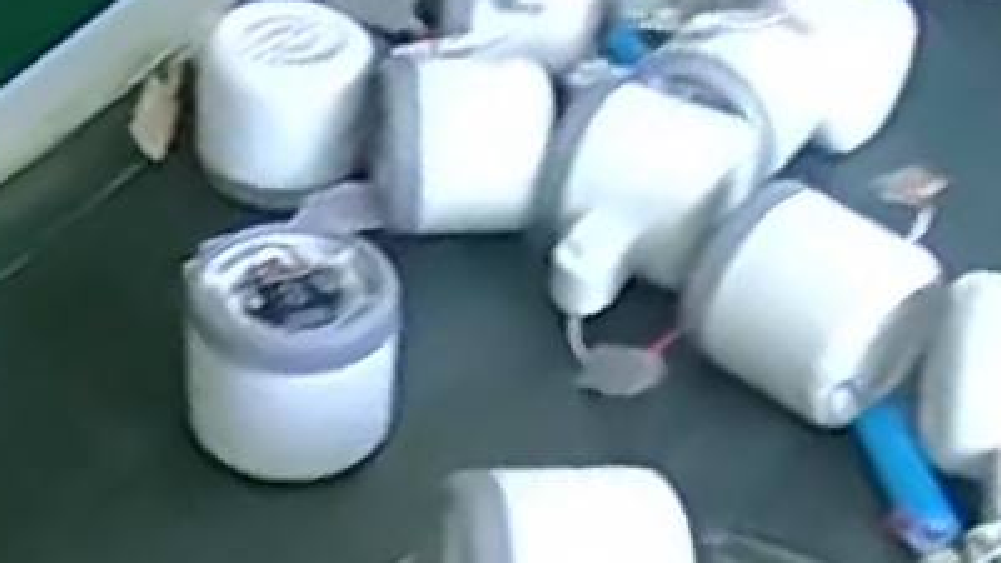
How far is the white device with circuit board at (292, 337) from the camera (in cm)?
50.5
